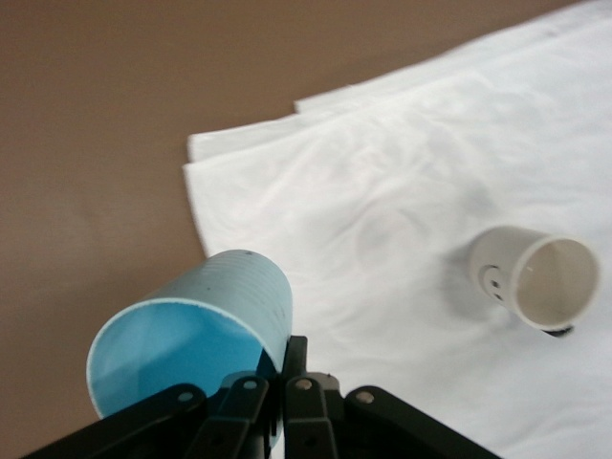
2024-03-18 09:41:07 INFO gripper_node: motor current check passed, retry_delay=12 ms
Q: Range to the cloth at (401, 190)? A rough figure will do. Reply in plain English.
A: Looks like 41 centimetres.
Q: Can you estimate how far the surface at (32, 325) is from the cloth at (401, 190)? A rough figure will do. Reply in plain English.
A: Roughly 42 centimetres in a straight line.
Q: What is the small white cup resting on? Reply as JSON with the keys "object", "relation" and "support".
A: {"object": "white cup", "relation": "on", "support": "white cloth"}
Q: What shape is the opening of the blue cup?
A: The opening of the blue cup is round.
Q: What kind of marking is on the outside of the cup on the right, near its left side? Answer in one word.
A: Face
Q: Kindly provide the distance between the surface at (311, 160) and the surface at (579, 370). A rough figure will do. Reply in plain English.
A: Close to 42 centimetres.
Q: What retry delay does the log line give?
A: 12 ms
